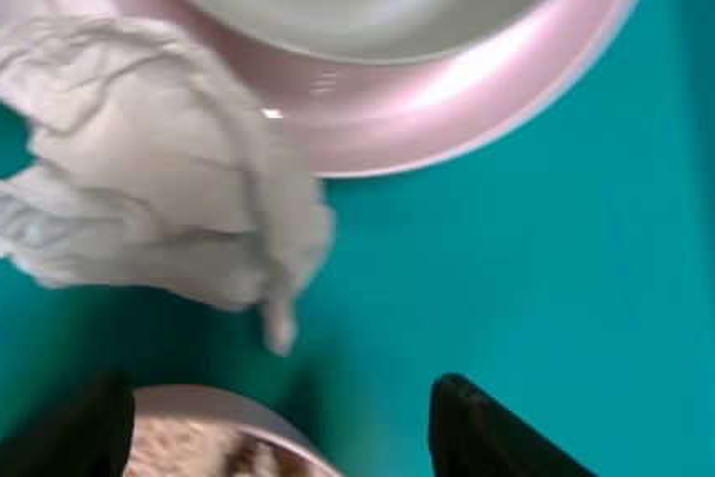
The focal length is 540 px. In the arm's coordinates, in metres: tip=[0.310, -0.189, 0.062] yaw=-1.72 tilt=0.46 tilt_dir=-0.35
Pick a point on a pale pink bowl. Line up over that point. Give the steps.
Pale pink bowl: pixel (195, 403)
Going straight down, the gripper lands at: (260, 321)
Error right in the picture ≈ -0.017 m
Error up in the picture ≈ -0.021 m
Picture right, in the arm's axes = (cos(yaw), sin(yaw)) = (cos(-1.72), sin(-1.72)) = (-0.149, -0.989)
Picture up, in the arm's axes = (-sin(yaw), cos(yaw)) = (0.989, -0.149)
Move = error right × picture right + error up × picture up = -0.017 × (-0.149, -0.989) + (-0.021) × (0.989, -0.149) = (-0.018, 0.020) m
Target = tip + move = (0.310, -0.189) + (-0.018, 0.020) = (0.292, -0.169) m
Length of the move = √((-0.018)² + 0.020²) = 0.027 m
Lined up before moving (within 0.02 m)? 0.027 ≥ 0.02, so no
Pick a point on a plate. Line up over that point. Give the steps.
Plate: pixel (379, 120)
Going straight down, the gripper lands at: (260, 321)
Error right in the picture ≈ 0.034 m
Error up in the picture ≈ 0.057 m
Picture right, in the arm's axes = (cos(yaw), sin(yaw)) = (cos(-1.72), sin(-1.72)) = (-0.149, -0.989)
Picture up, in the arm's axes = (-sin(yaw), cos(yaw)) = (0.989, -0.149)
Move = error right × picture right + error up × picture up = 0.034 × (-0.149, -0.989) + 0.057 × (0.989, -0.149) = (0.051, -0.042) m
Target = tip + move = (0.310, -0.189) + (0.051, -0.042) = (0.361, -0.231) m
Length of the move = √(0.051² + (-0.042)²) = 0.066 m
Lined up before moving (within 0.02 m)? 0.066 ≥ 0.02, so no
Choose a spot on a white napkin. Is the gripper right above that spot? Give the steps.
White napkin: pixel (167, 198)
Going straight down, the gripper lands at: (260, 321)
Error right in the picture ≈ -0.022 m
Error up in the picture ≈ 0.034 m
Picture right, in the arm's axes = (cos(yaw), sin(yaw)) = (cos(-1.72), sin(-1.72)) = (-0.149, -0.989)
Picture up, in the arm's axes = (-sin(yaw), cos(yaw)) = (0.989, -0.149)
Move = error right × picture right + error up × picture up = -0.022 × (-0.149, -0.989) + 0.034 × (0.989, -0.149) = (0.037, 0.017) m
Target = tip + move = (0.310, -0.189) + (0.037, 0.017) = (0.347, -0.172) m
Length of the move = √(0.037² + 0.017²) = 0.041 m
Lined up (within 0.02 m)? 0.041 ≥ 0.02, so no
